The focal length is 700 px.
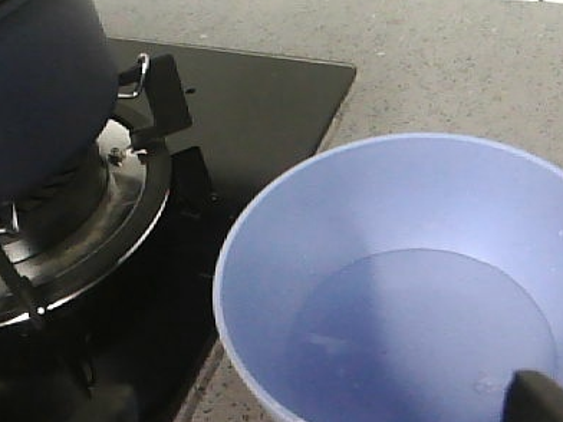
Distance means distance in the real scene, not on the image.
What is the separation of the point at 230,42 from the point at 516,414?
1.448 feet

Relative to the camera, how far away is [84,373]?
0.320 meters

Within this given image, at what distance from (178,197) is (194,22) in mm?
195

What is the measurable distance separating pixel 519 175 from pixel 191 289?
16.3 cm

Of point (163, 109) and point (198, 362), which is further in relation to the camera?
point (163, 109)

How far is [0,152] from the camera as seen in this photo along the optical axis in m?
0.284

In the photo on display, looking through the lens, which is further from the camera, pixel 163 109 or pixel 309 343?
pixel 163 109

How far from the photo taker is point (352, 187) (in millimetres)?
311

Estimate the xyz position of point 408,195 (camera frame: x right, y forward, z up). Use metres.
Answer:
(0.057, 0.315, 0.007)

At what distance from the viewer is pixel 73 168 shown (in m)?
0.365

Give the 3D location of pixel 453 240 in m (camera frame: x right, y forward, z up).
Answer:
(0.079, 0.319, -0.013)

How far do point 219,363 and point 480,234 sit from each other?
13.2 cm

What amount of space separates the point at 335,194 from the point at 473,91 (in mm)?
170

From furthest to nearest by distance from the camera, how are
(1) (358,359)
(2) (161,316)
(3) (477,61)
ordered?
1. (3) (477,61)
2. (2) (161,316)
3. (1) (358,359)

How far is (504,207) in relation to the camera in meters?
0.296

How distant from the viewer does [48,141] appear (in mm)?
298

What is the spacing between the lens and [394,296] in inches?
12.44

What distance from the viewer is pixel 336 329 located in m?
0.310

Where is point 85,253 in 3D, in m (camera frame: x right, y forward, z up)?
(-0.099, 0.362, -0.022)

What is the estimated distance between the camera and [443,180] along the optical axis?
0.306m

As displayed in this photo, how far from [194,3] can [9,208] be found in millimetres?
298

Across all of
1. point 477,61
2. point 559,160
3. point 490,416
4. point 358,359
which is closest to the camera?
point 490,416

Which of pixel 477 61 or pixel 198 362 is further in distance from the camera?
pixel 477 61
